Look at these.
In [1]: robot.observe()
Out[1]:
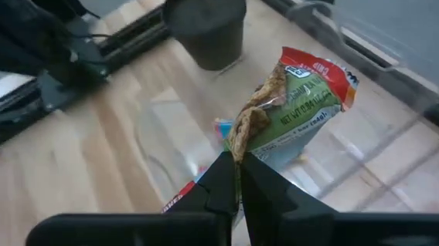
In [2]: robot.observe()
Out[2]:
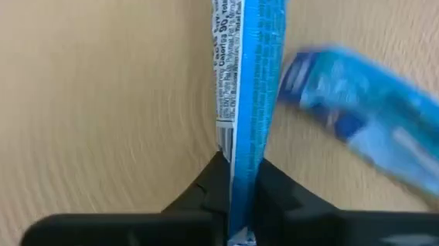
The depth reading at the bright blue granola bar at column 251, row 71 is 8 cm.
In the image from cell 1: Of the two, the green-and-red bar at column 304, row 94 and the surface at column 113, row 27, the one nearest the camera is the green-and-red bar at column 304, row 94.
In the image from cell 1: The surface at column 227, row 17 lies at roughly 32 cm from the camera.
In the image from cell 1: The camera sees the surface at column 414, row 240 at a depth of 4 cm.
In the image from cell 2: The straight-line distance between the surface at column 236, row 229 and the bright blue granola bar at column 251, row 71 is 5 cm.
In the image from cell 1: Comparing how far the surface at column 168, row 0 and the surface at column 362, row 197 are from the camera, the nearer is the surface at column 362, row 197.
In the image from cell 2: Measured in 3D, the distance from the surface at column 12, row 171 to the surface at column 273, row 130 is 12 cm.
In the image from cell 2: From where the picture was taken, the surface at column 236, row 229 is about 8 cm away.
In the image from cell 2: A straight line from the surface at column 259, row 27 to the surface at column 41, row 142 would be 11 cm long.
